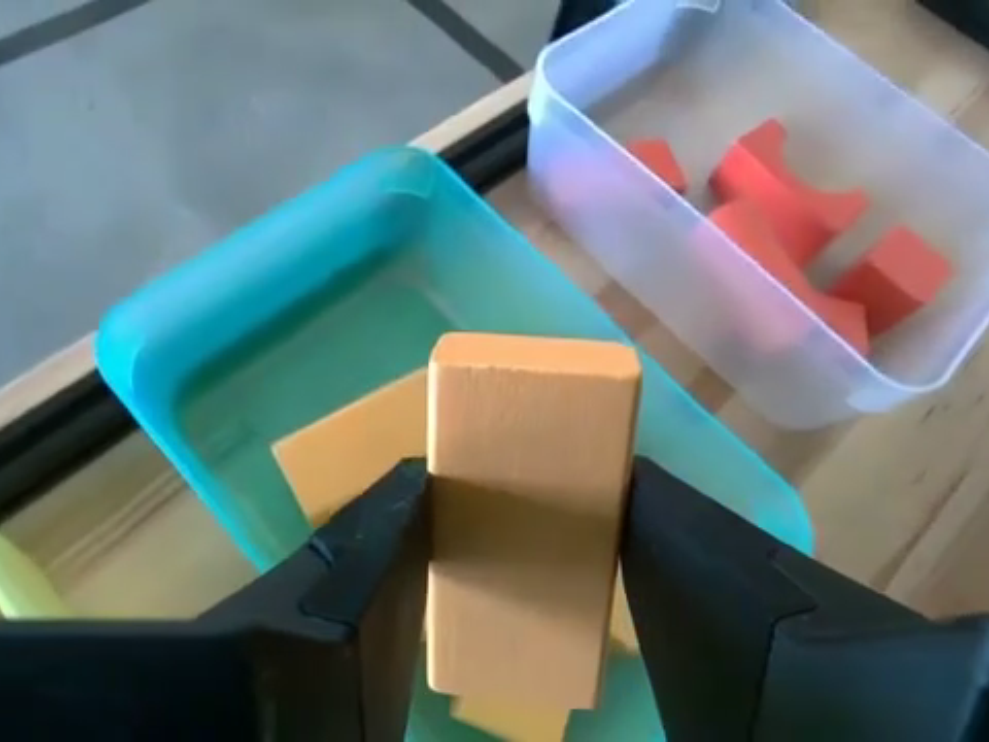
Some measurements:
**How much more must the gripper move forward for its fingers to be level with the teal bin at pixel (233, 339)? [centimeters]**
13.5 cm

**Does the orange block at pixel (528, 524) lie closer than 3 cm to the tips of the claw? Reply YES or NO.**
YES

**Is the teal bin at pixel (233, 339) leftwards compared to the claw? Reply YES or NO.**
YES

